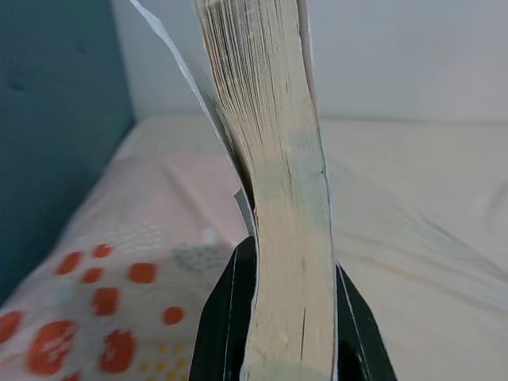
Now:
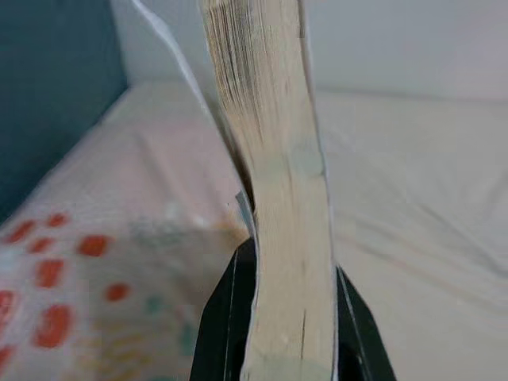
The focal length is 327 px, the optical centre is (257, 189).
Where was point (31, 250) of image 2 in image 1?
[83, 280]
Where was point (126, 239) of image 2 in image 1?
[171, 265]
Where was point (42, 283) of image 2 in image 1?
[99, 311]
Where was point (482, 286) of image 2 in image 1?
[492, 292]
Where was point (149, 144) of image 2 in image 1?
[173, 174]
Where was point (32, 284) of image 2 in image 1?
[89, 313]
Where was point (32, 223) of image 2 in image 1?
[78, 255]
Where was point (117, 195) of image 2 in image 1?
[153, 224]
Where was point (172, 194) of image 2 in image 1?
[204, 220]
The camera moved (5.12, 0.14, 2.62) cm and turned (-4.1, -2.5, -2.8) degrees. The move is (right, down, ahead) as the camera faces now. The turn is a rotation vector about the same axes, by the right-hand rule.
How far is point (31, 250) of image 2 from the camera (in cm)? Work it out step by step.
Same point in image 1: (83, 280)
Lens distortion: small
Without the rotation = (83, 280) rotated by (4.1, 2.5, 2.8) degrees = (100, 246)
Shift in x = 100 - 31 = 69 px
Pixels from centre = 100 - 257 = -157 px
Depth = (focal length * move right - pixels from centre * move ahead) / shift = (327 * 5.12 - (-157) * 2.62) / 69 = (1674.24 - (-411.34)) / 69 = 2085.58 / 69 = 30.2 cm
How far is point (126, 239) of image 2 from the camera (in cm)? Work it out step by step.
Same point in image 1: (171, 265)
Lens distortion: small
Without the rotation = (171, 265) rotated by (4.1, 2.5, 2.8) degrees = (184, 236)
Shift in x = 184 - 126 = 58 px
Pixels from centre = 184 - 257 = -73 px
Depth = (focal length * move right - pixels from centre * move ahead) / shift = (327 * 5.12 - (-73) * 2.62) / 58 = (1674.24 - (-191.26)) / 58 = 1865.5 / 58 = 32.2 cm
